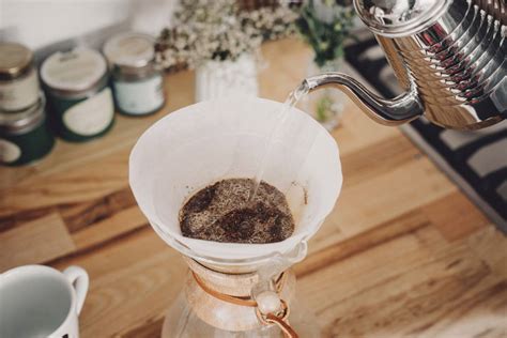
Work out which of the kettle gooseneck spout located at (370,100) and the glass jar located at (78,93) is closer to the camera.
the kettle gooseneck spout

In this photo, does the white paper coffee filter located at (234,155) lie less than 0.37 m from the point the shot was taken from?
no

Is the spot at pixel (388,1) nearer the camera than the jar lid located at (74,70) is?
yes

